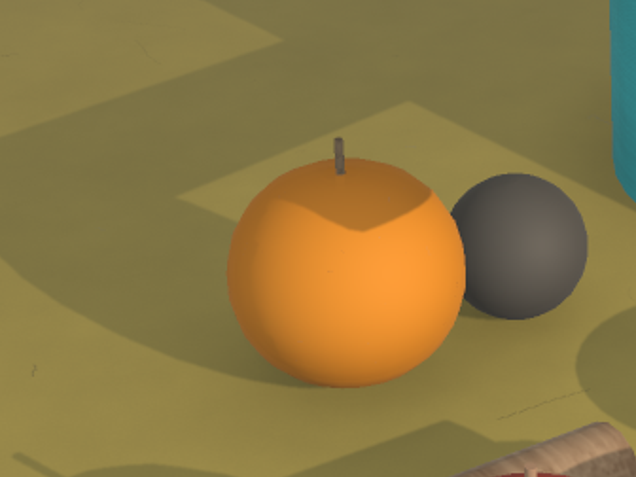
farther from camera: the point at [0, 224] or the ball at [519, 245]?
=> Checking the point at [0, 224] against the ball at [519, 245], the farther from the camera turns out to be the point at [0, 224].
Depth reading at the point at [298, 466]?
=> Relative to the camera, the point at [298, 466] sits at a depth of 511 millimeters.
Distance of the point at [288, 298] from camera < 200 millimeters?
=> no
